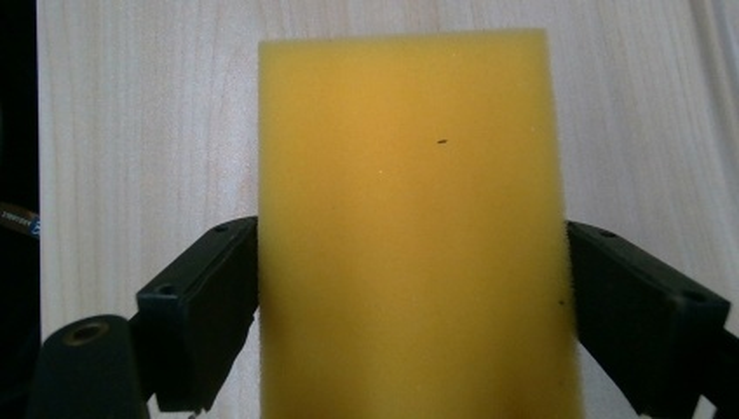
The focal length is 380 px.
Operator: Estimate the camera's range to the spot at (93, 227). I need it in millimetres. A rough figure will do. Return JSON.
Robot: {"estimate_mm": 125}
Operator: Can you tell how far the spot at (705, 30) is from the camera (millimetres)? A rough figure will do. Return JSON.
Robot: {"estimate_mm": 125}
Operator: please estimate depth for the spot at (96, 301)
I need it in millimetres. A rough figure will do. Return JSON.
Robot: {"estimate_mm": 122}
Operator: Straight-line distance, the spot at (206, 383) to the spot at (96, 301) (millimetres)? A rough figure will do. Return JSON.
Robot: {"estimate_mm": 85}
